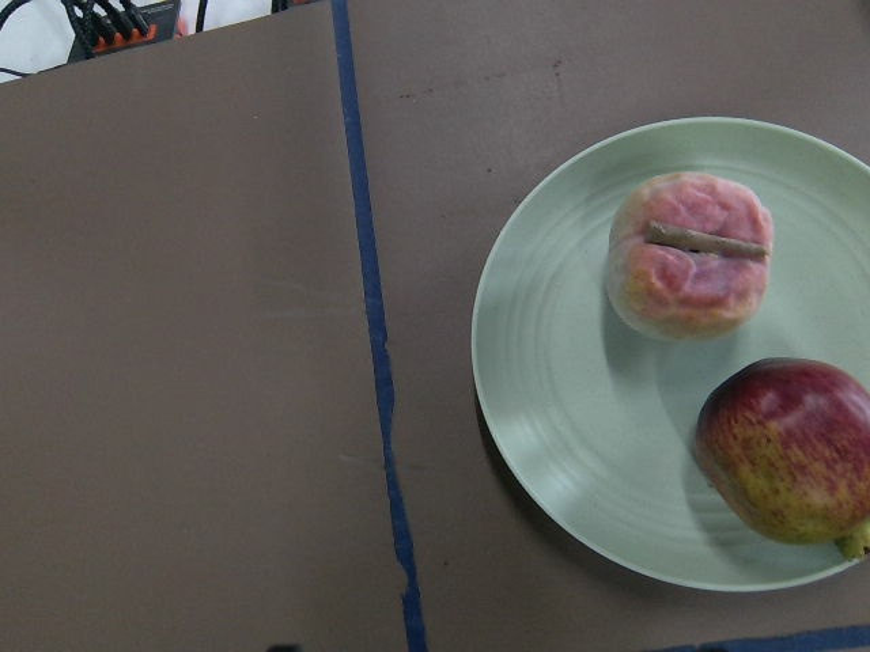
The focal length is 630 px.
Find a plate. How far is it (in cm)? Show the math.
Location: (590, 404)
Edges: (670, 121), (670, 582)
Size in pixels = 582 − 121 = 461 px
True size ≈ 22.3 cm
Depth = focal length × true size ÷ size in pixels = 630 × 22.3 ÷ 461 = 30.5 cm
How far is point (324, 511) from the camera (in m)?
0.342
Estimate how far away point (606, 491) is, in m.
0.308
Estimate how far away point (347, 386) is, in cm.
35.3
